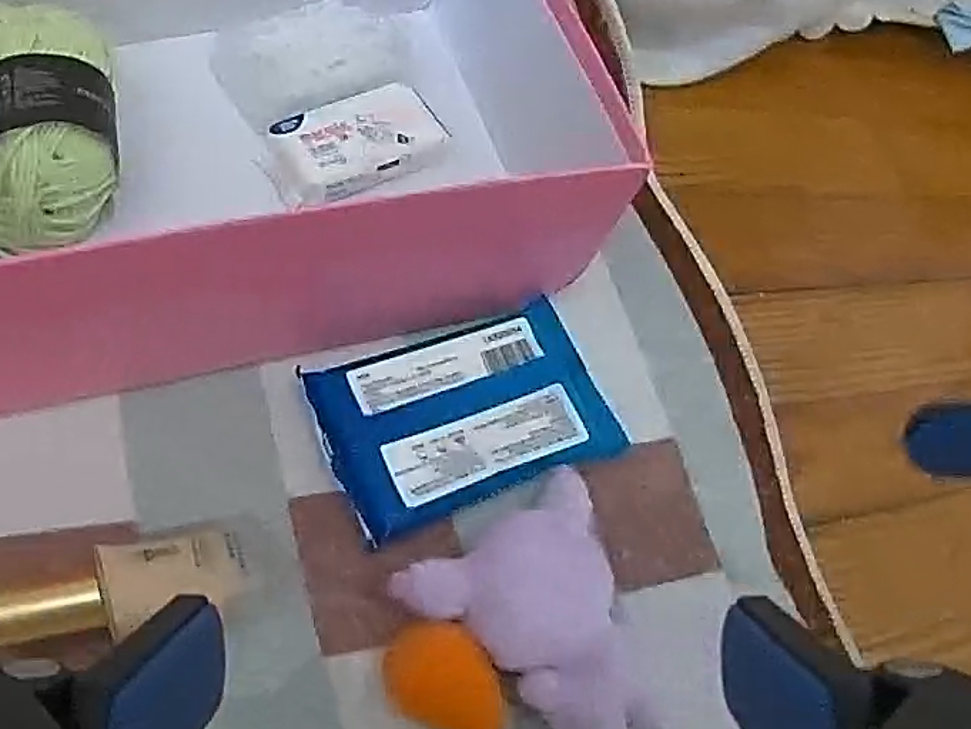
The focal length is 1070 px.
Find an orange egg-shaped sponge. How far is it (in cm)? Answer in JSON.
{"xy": [439, 674], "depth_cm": 36.4}
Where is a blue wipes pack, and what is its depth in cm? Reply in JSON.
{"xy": [432, 430], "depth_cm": 43.2}
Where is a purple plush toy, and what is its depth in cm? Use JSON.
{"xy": [535, 591], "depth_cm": 37.8}
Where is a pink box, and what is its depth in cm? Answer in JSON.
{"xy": [203, 274], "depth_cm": 36.2}
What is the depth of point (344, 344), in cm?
45.3
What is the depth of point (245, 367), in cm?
43.9
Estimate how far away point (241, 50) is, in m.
0.497
